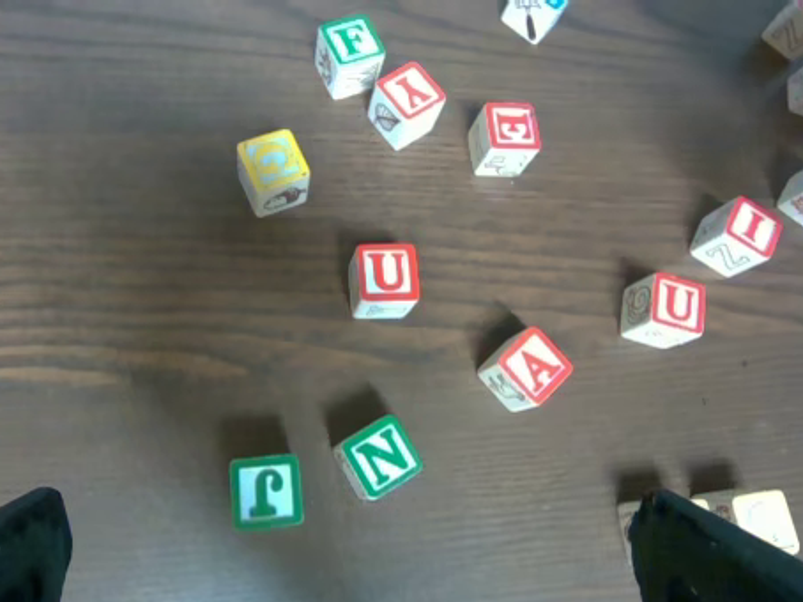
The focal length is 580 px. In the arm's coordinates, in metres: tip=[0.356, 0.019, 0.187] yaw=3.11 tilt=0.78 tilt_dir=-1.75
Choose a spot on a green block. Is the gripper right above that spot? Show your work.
Green block: at (264, 477)
Spot straight below the gripper: (286, 513)
Gap right in the image ≈ -0.010 m
Gap up in the image ≈ 0.015 m
Image right, in the arm's axes = (cos(yaw), sin(yaw)) = (cos(3.11), sin(3.11)) = (-1.000, 0.032)
Image up, in the arm's axes = (-sin(yaw), cos(yaw)) = (-0.032, -1.000)
Move = gap right × image right + gap up × image up = -0.010 × (-1.000, 0.032) + 0.015 × (-0.032, -1.000) = (0.010, -0.015) m
Target = tip + move = (0.356, 0.019) + (0.010, -0.015) = (0.366, 0.004) m
Length of the move = √(0.010² + (-0.015)²) = 0.018 m
Lined up (within 0.02 m)? 0.018 < 0.02, so yes
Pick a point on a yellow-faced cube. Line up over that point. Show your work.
Yellow-faced cube: at (273, 162)
Spot straight below the gripper: (286, 513)
Gap right in the image ≈ -0.014 m
Gap up in the image ≈ 0.172 m
Image right, in the arm's axes = (cos(yaw), sin(yaw)) = (cos(3.11), sin(3.11)) = (-1.000, 0.032)
Image up, in the arm's axes = (-sin(yaw), cos(yaw)) = (-0.032, -1.000)
Move = gap right × image right + gap up × image up = -0.014 × (-1.000, 0.032) + 0.172 × (-0.032, -1.000) = (0.008, -0.172) m
Target = tip + move = (0.356, 0.019) + (0.008, -0.172) = (0.364, -0.153) m
Length of the move = √(0.008² + (-0.172)²) = 0.172 m
Lined up to begin with (within 0.02 m)? 0.172 ≥ 0.02, so no
